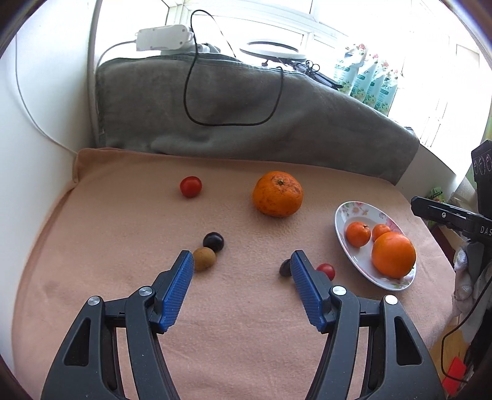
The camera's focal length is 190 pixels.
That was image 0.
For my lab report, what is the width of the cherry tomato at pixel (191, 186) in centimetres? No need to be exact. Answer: 3
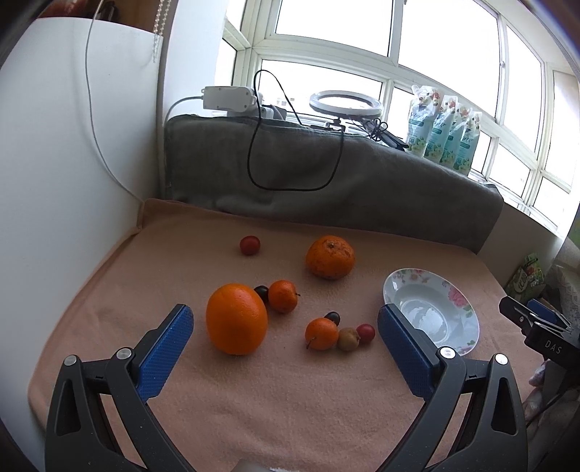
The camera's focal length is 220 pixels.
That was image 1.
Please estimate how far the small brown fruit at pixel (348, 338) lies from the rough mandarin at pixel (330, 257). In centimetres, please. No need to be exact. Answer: 12
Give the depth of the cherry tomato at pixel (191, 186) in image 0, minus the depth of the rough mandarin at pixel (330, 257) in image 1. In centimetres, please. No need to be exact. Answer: -4
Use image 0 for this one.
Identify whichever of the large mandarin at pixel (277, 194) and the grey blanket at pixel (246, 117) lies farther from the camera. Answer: grey blanket
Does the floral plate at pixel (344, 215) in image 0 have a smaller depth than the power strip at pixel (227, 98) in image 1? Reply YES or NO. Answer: YES
